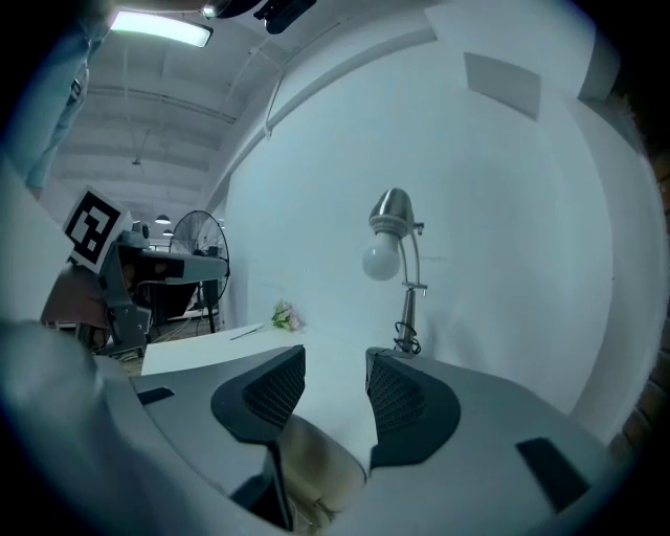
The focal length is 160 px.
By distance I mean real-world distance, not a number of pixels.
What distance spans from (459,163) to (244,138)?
1.89 meters

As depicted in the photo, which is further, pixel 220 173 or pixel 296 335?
pixel 220 173

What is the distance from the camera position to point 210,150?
7.907 ft

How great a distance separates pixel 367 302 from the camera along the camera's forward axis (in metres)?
0.48

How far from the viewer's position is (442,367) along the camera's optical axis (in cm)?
6.2

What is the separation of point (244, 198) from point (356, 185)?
114.7cm

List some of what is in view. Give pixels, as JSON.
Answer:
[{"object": "case", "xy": [315, 462]}]

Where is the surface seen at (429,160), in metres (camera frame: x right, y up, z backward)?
(0.261, 0.303, -0.350)

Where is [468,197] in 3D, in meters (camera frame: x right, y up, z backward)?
(0.323, 0.177, -0.299)

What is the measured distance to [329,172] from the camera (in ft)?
1.90

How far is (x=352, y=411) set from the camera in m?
0.24

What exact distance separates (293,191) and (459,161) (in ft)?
2.25

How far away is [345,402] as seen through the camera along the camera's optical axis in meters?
0.27

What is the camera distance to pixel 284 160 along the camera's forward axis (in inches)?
31.46

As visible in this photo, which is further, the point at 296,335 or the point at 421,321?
the point at 296,335

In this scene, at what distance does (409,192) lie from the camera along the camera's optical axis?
39.3 cm

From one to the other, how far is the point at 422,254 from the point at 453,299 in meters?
0.14

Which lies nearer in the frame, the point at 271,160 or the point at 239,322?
the point at 271,160
